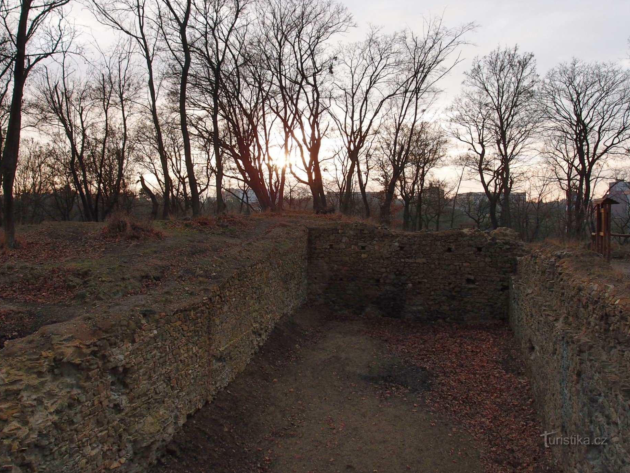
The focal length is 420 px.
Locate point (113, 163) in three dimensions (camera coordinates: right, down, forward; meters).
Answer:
(-14.30, -5.18, 29.56)

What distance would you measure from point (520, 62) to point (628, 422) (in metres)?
25.5

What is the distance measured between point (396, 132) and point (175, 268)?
768 inches

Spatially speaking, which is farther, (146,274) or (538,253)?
(538,253)

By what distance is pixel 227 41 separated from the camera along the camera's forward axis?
2125 centimetres

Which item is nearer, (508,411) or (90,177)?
(508,411)

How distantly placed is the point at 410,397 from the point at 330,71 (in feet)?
65.4

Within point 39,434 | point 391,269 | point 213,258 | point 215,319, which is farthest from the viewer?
point 391,269

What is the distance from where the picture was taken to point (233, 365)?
8.93 metres

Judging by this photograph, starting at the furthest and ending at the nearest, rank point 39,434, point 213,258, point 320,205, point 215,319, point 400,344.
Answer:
point 320,205 → point 400,344 → point 213,258 → point 215,319 → point 39,434

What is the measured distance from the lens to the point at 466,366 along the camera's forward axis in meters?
10.9

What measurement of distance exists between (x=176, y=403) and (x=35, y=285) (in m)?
3.81

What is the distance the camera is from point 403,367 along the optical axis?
10.9 m

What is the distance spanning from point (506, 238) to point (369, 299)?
17.0 ft

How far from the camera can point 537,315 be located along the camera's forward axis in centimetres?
894

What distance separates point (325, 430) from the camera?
8.01m

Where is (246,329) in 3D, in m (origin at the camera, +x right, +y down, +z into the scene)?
(-1.59, 2.13, 9.75)

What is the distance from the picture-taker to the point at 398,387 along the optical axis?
976 cm

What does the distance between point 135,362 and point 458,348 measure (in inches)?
368

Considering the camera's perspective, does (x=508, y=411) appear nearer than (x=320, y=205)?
Yes

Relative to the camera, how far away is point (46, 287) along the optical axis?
25.9ft

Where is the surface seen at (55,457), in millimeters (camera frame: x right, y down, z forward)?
(-2764, 2353, 4506)

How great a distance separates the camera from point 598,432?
4.91m
